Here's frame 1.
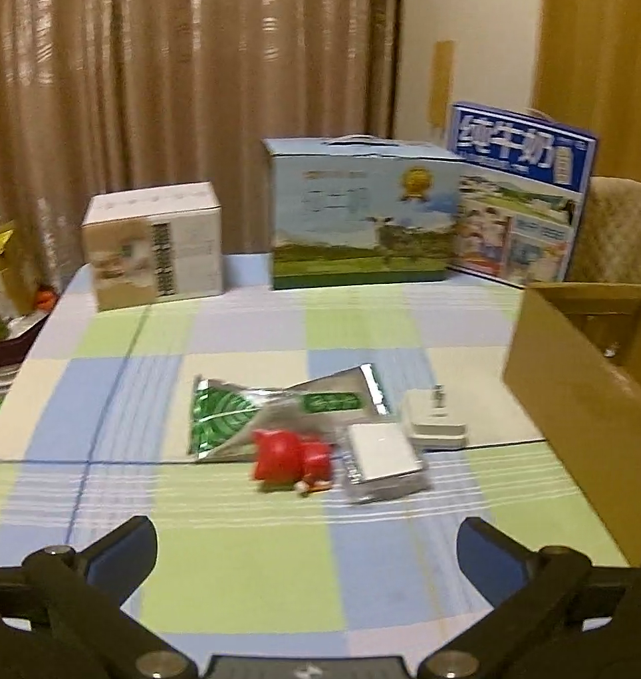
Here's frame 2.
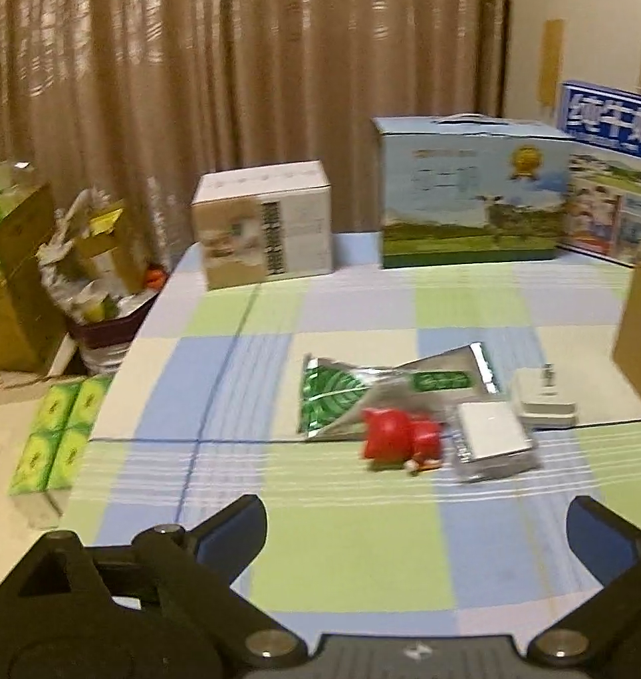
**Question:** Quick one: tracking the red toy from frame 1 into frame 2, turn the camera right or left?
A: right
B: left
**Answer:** A

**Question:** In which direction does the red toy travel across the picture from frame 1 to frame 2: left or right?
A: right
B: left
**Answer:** A

